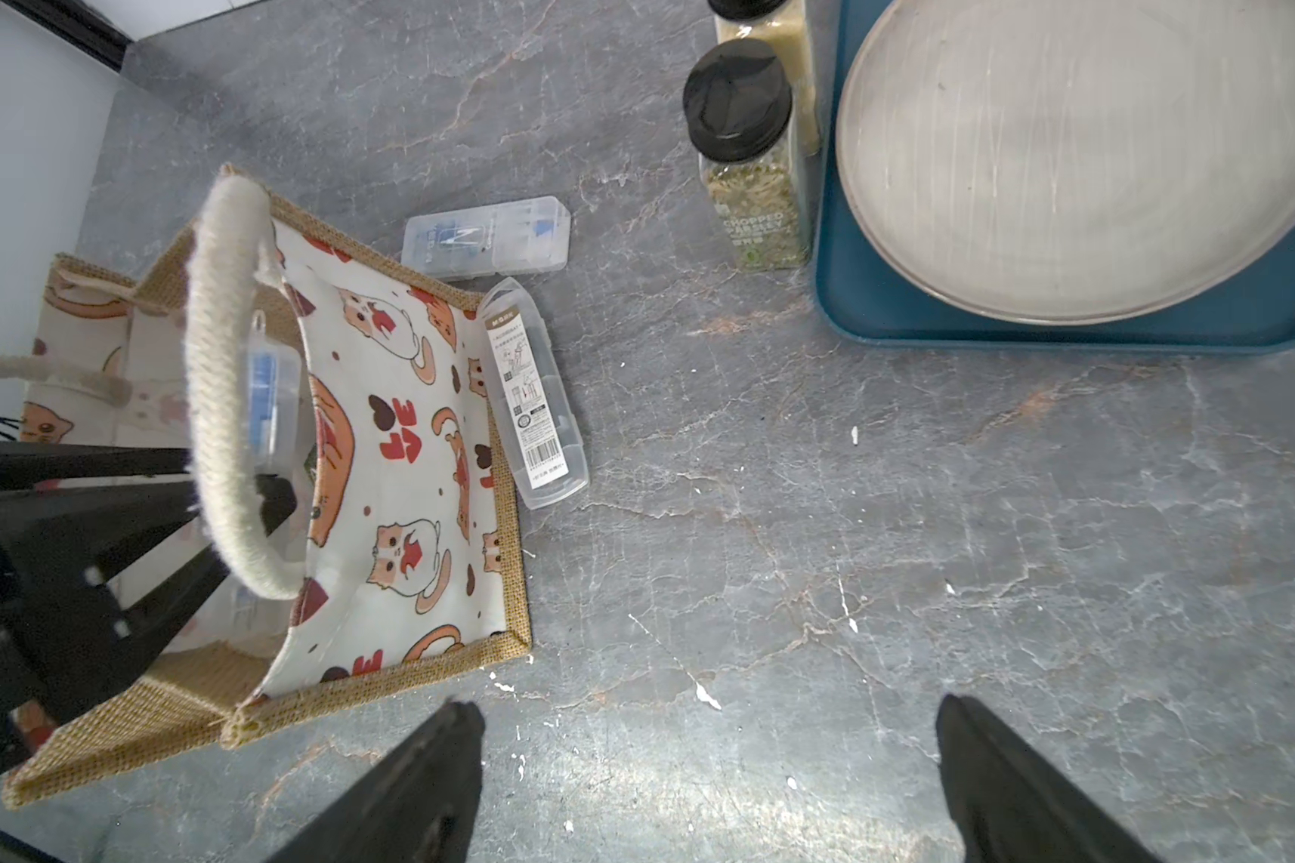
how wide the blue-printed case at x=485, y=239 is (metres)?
~0.046 meters
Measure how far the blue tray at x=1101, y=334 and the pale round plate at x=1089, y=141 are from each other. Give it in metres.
~0.088 meters
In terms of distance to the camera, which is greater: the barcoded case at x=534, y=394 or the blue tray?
The barcoded case
